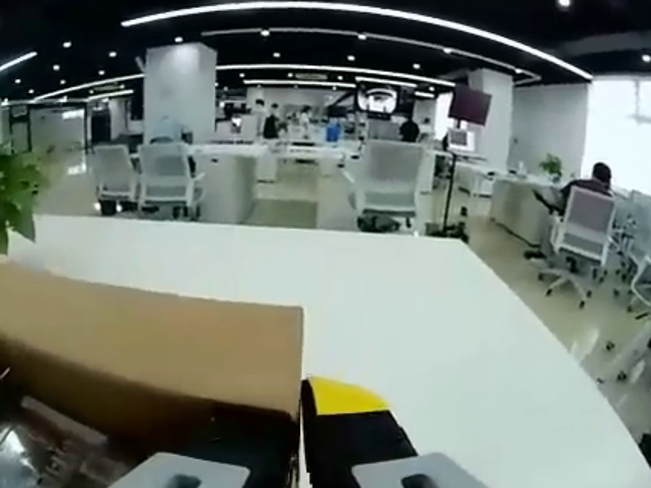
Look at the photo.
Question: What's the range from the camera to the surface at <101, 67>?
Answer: 417cm

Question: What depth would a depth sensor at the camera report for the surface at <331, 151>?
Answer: 332cm

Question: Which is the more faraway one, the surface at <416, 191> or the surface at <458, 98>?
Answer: the surface at <458, 98>

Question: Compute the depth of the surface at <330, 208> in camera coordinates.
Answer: 300cm

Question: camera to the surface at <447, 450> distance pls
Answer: 29cm

